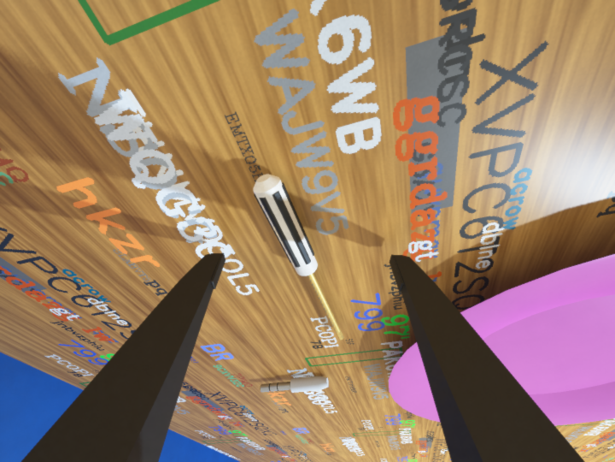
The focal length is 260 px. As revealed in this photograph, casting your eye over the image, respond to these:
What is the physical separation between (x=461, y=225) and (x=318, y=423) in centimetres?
31.8

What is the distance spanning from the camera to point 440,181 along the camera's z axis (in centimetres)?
10.4

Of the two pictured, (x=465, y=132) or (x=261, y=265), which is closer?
(x=465, y=132)

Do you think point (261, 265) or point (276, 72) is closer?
point (276, 72)

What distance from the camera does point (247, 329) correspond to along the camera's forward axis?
0.591ft

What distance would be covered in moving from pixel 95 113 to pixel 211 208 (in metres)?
0.050

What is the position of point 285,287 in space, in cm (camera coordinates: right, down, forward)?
(-1.3, 3.3, 14.9)

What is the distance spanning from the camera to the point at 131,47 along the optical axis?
77mm

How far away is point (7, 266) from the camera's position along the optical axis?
14.2 cm

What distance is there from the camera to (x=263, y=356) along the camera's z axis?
0.205 m

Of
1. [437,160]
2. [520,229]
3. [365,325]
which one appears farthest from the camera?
[365,325]

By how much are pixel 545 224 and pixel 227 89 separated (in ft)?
0.475

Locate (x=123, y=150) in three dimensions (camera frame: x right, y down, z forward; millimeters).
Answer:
(-70, -31, 98)

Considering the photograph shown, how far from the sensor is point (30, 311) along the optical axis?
0.170 metres

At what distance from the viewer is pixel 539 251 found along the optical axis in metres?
0.128

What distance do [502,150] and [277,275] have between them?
11.5 cm

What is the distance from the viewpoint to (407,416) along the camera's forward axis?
29.5 centimetres
